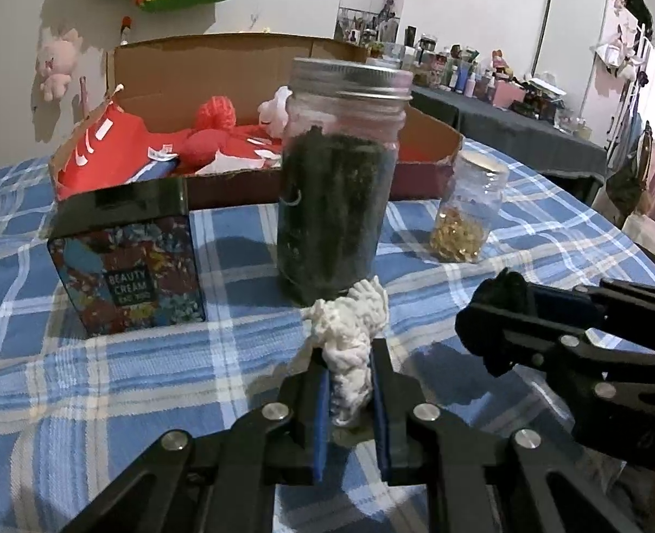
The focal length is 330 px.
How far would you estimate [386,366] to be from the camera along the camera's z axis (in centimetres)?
10.1

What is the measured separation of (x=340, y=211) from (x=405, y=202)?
16.6cm

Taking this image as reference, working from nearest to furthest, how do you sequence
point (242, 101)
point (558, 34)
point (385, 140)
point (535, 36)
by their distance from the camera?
point (385, 140)
point (242, 101)
point (558, 34)
point (535, 36)

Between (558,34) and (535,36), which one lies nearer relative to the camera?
(558,34)

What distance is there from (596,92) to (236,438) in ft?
7.086

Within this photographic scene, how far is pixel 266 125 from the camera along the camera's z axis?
0.401 metres

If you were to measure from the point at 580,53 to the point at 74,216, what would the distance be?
2.185 m

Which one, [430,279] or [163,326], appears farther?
[430,279]

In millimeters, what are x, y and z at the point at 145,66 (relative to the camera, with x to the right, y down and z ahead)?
(-248, -264, 338)

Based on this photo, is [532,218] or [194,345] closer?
[194,345]

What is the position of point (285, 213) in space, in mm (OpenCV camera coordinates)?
(-21, -26, 164)

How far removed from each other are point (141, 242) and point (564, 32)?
2271mm

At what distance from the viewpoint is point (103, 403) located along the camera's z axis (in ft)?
0.385

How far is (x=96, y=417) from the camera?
0.364 feet

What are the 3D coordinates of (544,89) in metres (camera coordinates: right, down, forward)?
(1.116, -0.930, 1.288)

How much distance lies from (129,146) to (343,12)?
47.37 inches

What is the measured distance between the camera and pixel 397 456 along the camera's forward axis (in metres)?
0.067

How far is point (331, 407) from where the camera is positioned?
0.352 ft

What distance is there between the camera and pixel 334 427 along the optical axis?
0.358ft

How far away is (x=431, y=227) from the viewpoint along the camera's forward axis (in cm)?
27.8

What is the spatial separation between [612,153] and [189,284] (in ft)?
8.039

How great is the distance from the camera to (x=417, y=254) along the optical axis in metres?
0.241

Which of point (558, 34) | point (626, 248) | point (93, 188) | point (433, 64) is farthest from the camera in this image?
point (558, 34)
